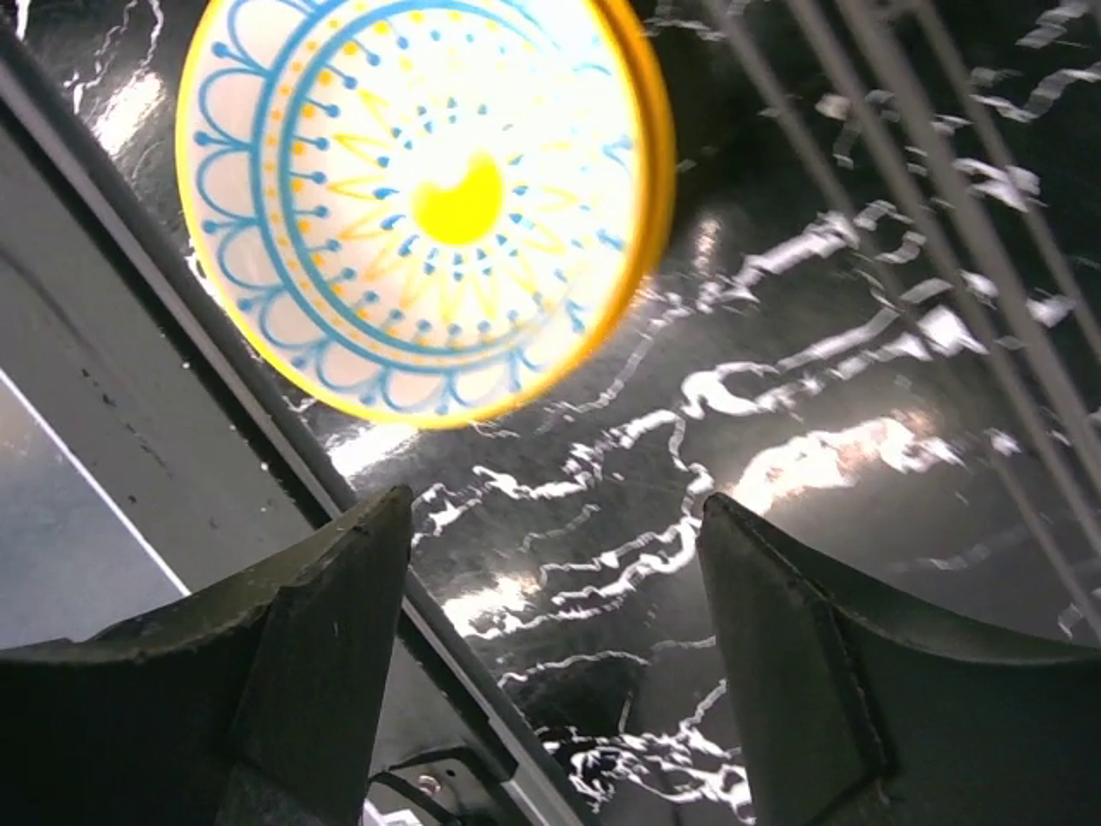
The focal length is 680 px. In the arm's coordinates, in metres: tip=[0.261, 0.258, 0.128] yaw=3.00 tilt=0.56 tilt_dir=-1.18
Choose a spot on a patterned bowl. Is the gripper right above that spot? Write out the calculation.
Patterned bowl: pixel (425, 184)
Going straight down, the gripper lands at: (648, 354)
Error right in the picture ~ -0.063 m
Error up in the picture ~ 0.063 m
Picture right, in the arm's axes = (cos(yaw), sin(yaw)) = (cos(3.00), sin(3.00)) = (-0.990, 0.141)
Picture up, in the arm's axes = (-sin(yaw), cos(yaw)) = (-0.141, -0.990)
Move = error right * picture right + error up * picture up = -0.063 * (-0.990, 0.141) + 0.063 * (-0.141, -0.990) = (0.053, -0.071) m
New position = tip + move = (0.261, 0.258) + (0.053, -0.071) = (0.314, 0.187) m
Distance to move = sqrt(0.053**2 + (-0.071)**2) = 0.089 m
Lined up (within 0.02 m)? 0.089 >= 0.02, so no
